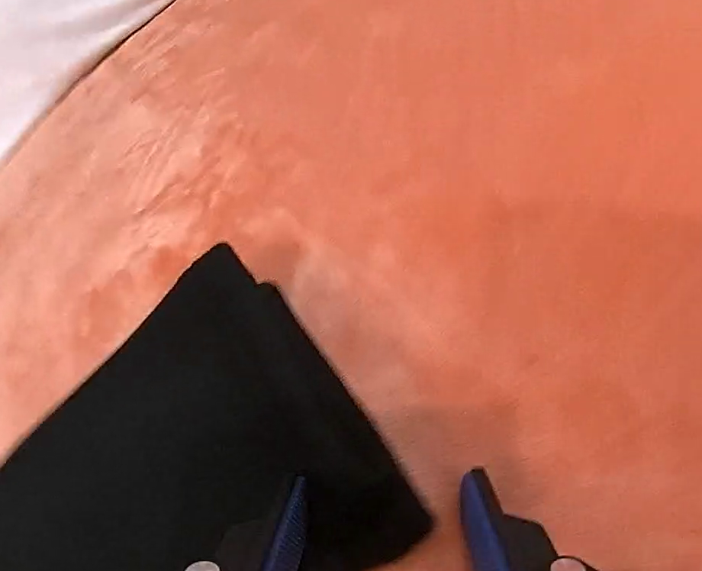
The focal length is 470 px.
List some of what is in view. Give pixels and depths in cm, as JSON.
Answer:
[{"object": "pants", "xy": [172, 444], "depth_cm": 16.3}, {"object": "blanket", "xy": [651, 246], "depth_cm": 13.8}]

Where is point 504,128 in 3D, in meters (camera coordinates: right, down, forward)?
(0.066, -0.071, 0.194)

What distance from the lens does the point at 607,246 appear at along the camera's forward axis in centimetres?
14.5

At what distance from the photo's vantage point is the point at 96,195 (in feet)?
1.12

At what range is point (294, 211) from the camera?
0.21m

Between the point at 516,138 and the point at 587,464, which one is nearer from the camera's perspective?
the point at 587,464

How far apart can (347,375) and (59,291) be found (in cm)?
24.2

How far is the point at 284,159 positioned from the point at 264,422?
14.6 cm

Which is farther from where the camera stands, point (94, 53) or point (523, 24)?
point (94, 53)

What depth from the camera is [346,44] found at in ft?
0.99

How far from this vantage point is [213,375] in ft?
0.57

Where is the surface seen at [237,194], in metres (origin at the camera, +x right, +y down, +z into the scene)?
(-0.060, -0.049, 0.244)

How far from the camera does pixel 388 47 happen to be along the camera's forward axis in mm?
276

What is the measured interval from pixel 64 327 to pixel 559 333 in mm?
273

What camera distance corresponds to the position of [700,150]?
0.15m

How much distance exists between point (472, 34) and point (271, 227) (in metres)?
0.17

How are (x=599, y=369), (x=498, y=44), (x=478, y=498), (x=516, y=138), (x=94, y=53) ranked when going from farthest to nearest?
1. (x=94, y=53)
2. (x=498, y=44)
3. (x=516, y=138)
4. (x=599, y=369)
5. (x=478, y=498)

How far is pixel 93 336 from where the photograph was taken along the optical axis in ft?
0.77
